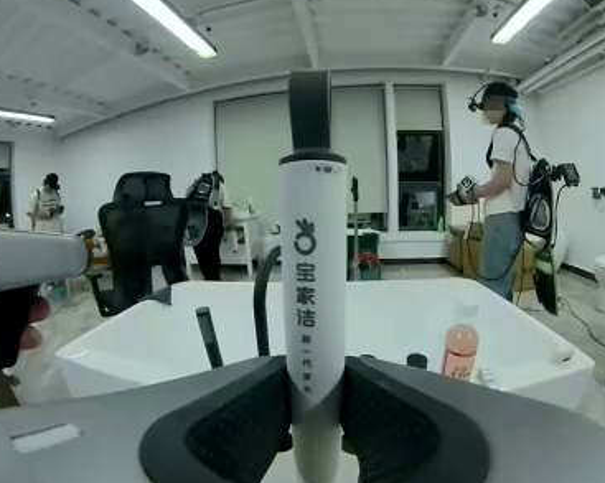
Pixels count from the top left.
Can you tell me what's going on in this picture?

A gripper holds a white and black handle with Chinese writing in front of a white tub, while people wearing head-mounted gear and backpacks stand around a bright room.

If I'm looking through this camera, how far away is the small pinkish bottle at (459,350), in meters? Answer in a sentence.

As far as I can tell, the small pinkish bottle at (459,350) is 0.38 m from the camera.

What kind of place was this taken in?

A white-walled indoor workspace

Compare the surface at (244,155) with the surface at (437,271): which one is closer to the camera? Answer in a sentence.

Comparing the surface at (244,155) with the surface at (437,271), the nearer to the camera is the surface at (437,271).

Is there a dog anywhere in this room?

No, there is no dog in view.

